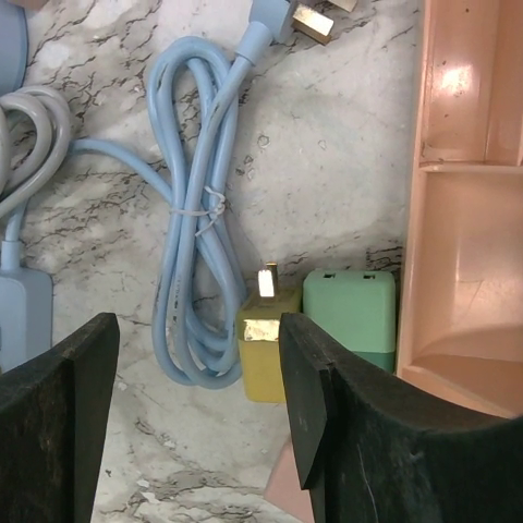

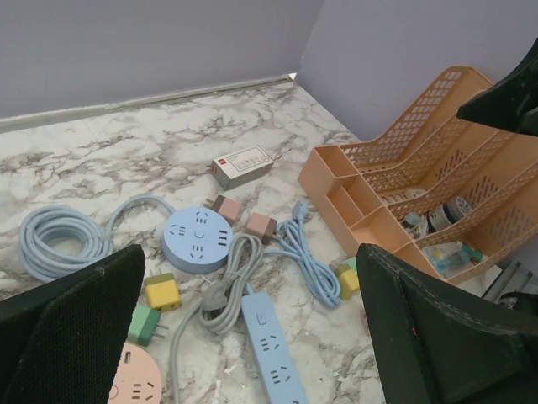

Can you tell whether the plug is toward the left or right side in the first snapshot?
left
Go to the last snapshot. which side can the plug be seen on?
left
